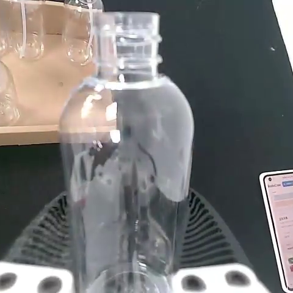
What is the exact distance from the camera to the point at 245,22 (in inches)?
17.67

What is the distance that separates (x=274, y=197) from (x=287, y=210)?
0.027m

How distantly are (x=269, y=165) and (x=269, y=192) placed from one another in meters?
0.038

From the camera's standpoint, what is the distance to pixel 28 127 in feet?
0.866

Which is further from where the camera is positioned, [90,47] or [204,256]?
[90,47]

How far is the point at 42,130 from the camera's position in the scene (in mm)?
268

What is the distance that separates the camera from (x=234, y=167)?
1.290 ft

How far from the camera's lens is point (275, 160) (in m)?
0.418

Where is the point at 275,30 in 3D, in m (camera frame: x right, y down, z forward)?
(0.217, -0.194, 0.468)

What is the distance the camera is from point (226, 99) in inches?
16.23

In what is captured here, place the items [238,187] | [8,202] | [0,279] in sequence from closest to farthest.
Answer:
[0,279] → [8,202] → [238,187]

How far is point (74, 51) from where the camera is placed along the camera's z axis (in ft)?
1.111

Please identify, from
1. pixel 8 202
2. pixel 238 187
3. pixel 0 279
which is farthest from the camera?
pixel 238 187

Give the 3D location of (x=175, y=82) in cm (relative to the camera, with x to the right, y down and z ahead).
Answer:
(4.0, -8.9, 38.7)

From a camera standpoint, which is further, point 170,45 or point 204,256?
point 170,45

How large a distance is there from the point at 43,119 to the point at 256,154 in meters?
0.298

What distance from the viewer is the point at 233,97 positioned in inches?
16.44

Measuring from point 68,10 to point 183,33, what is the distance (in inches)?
6.54

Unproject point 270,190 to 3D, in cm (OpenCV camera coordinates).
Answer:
(17.8, 6.3, 40.3)

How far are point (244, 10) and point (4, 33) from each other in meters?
0.363

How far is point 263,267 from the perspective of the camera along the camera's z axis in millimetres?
374

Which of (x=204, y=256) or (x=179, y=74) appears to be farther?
(x=179, y=74)

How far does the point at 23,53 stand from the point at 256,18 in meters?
0.366
